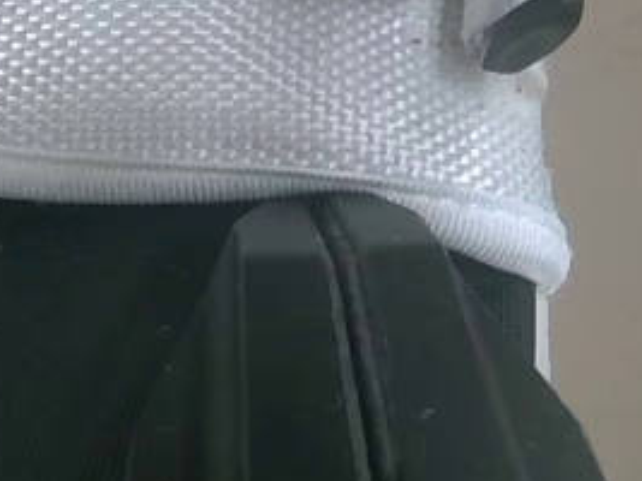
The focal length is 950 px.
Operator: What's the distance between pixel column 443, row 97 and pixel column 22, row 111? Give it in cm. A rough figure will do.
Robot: 4 cm
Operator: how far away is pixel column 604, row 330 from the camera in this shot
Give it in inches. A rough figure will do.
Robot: 5 in
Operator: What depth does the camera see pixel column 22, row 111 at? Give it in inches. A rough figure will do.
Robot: 4 in
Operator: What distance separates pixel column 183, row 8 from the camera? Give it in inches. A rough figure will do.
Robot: 4 in
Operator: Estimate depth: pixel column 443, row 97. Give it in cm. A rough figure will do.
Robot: 10 cm
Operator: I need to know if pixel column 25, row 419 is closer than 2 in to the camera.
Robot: no
